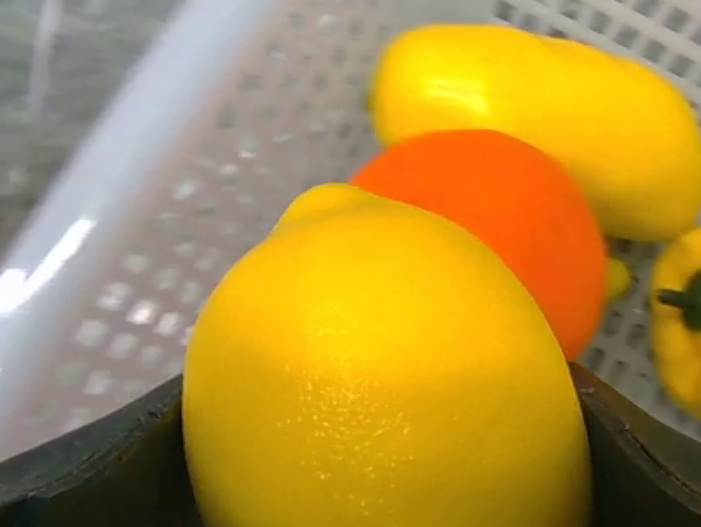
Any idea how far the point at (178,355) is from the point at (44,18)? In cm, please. 16.4
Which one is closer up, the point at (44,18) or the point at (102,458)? point at (102,458)
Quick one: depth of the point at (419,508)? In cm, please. 9.0
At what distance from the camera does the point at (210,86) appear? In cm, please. 16.7
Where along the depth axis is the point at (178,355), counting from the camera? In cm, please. 20.2
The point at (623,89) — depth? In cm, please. 20.7
